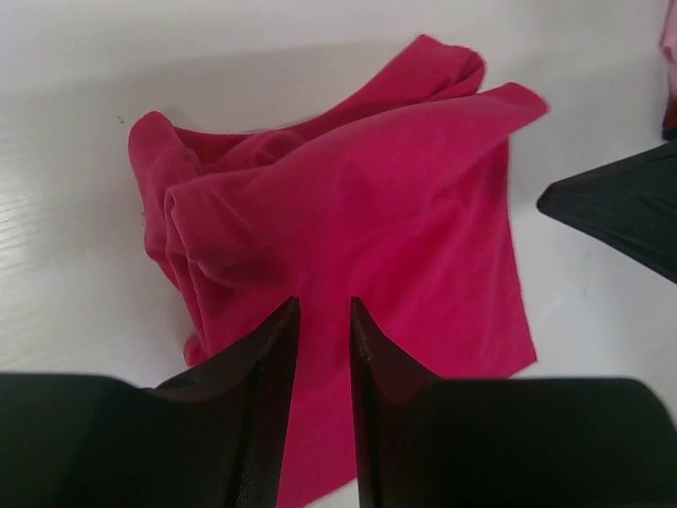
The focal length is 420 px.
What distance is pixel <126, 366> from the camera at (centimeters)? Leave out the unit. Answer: 18
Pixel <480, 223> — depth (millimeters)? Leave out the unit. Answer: 226
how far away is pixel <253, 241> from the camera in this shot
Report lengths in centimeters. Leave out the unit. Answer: 15
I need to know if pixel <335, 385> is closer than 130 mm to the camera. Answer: No
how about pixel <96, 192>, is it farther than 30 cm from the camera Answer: No
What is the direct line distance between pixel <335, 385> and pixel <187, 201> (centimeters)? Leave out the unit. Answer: 12
